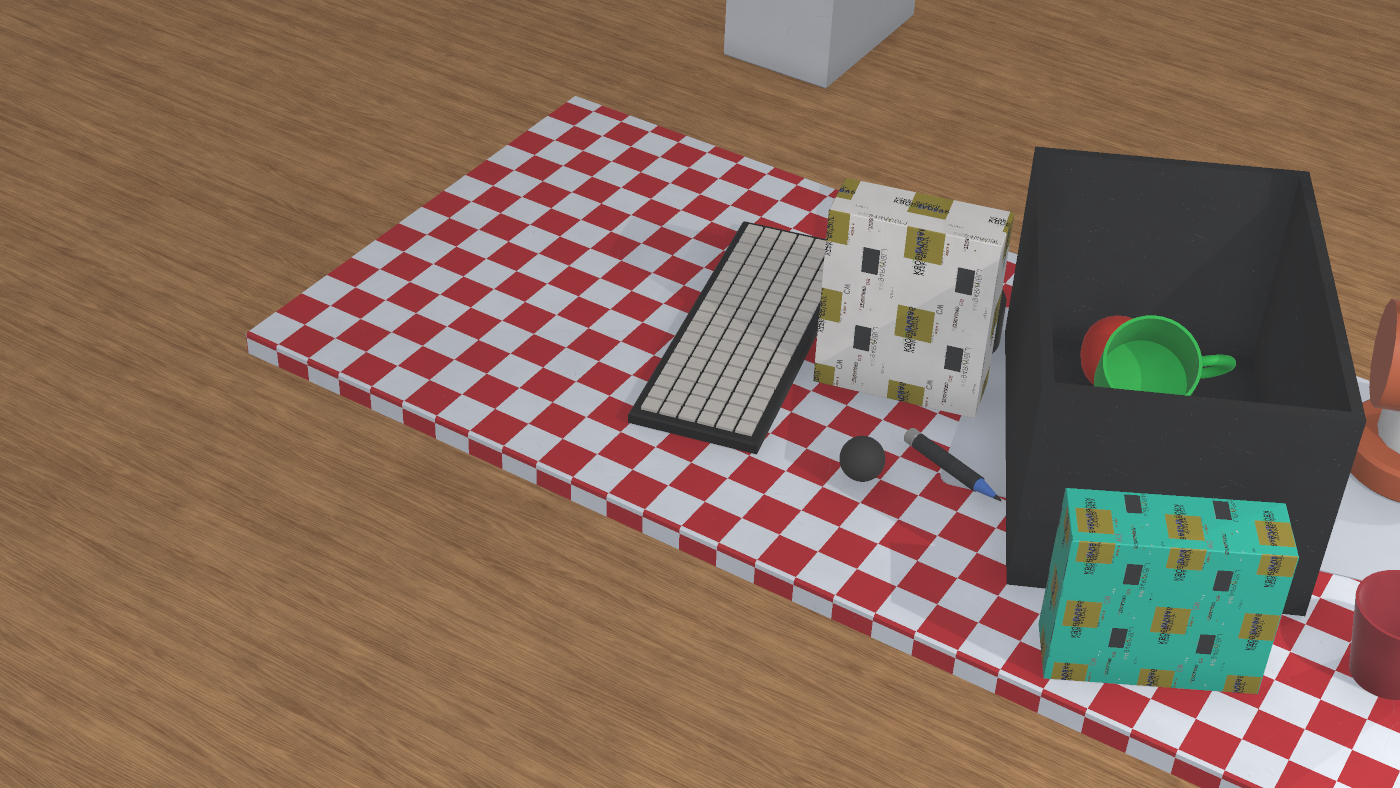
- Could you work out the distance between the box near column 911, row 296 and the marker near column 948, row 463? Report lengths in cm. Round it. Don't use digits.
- sixteen centimetres
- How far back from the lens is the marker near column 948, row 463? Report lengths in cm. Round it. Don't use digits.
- one hundred eighty-eight centimetres
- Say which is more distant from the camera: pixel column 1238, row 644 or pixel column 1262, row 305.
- pixel column 1262, row 305
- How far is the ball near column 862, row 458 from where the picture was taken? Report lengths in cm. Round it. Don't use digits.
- one hundred eighty-five centimetres
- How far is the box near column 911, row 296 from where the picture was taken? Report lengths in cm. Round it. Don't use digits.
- one hundred eighty-nine centimetres
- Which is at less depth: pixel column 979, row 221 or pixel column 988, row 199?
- pixel column 979, row 221
